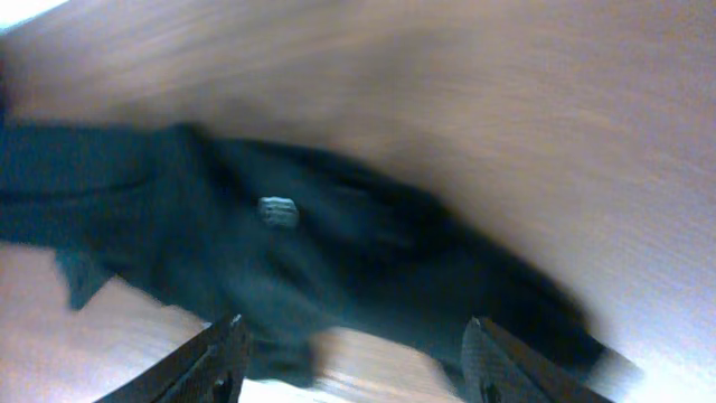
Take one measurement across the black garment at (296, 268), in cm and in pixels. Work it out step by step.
Physical span ≈ 18.1 cm
Edges: (276, 378), (319, 151)
Span in the image = √((319 − 276)² + (378 − 151)²) = 231 px
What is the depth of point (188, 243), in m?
0.30
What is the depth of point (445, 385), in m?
0.23
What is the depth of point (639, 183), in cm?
19.0
